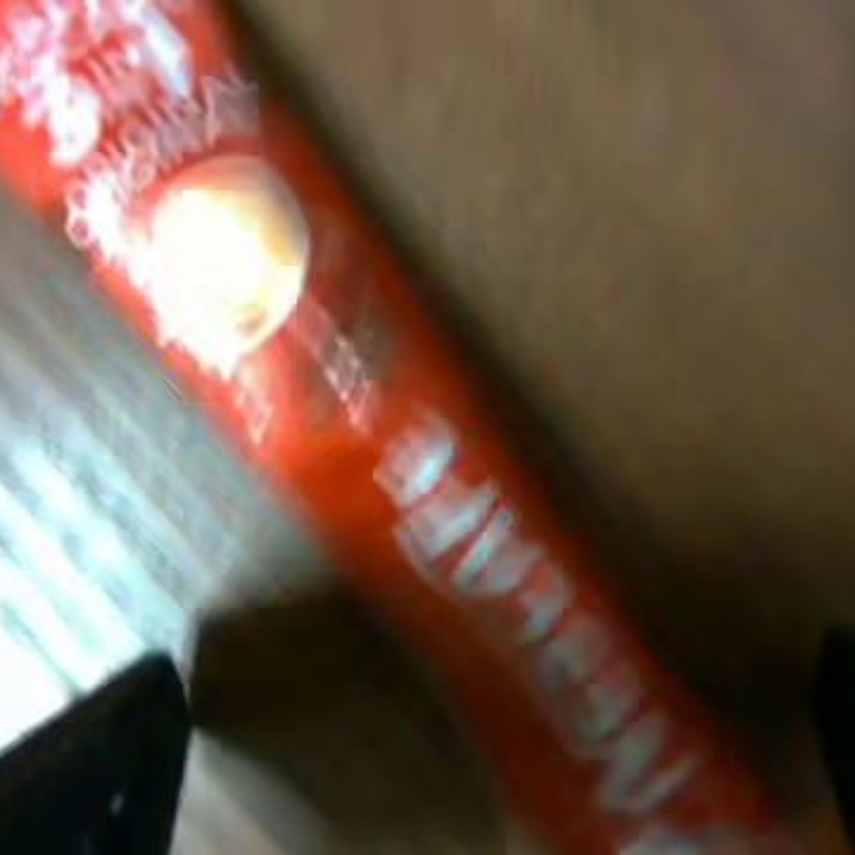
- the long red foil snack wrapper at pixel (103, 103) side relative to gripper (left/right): Left.
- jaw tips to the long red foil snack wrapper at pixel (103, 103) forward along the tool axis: 17 mm.
